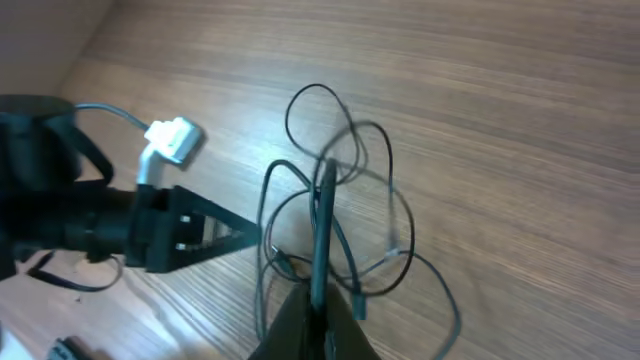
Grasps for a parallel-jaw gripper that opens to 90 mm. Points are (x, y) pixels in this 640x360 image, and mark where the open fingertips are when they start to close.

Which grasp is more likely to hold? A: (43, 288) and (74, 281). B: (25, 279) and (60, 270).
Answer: B

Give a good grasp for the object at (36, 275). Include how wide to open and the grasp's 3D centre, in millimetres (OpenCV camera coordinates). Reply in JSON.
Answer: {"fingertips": [[16, 284], [64, 265]], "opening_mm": 86, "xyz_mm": [-383, 134, 445]}

